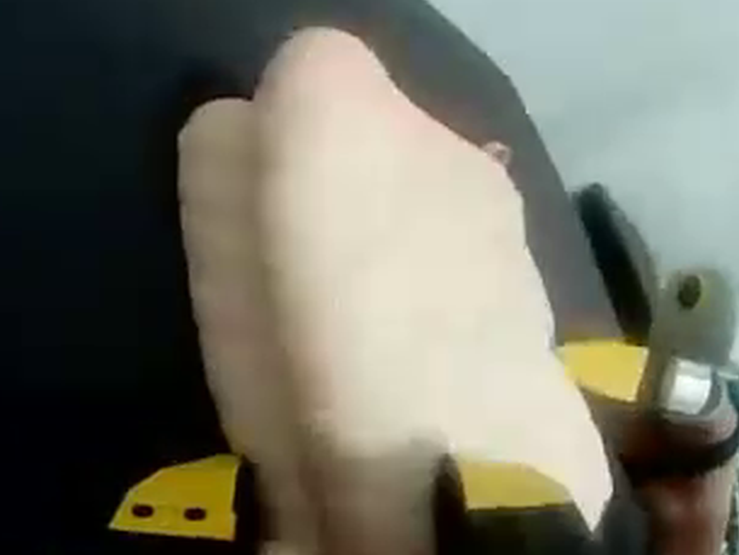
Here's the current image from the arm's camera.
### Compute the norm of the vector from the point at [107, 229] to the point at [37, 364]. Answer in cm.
4.0 cm.

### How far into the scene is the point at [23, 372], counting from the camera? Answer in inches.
3.4 in.

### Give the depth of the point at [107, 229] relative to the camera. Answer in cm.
11.4 cm.

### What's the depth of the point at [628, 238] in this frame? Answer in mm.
1326 mm.

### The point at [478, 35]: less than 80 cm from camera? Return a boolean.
True

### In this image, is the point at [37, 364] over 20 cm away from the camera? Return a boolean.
False

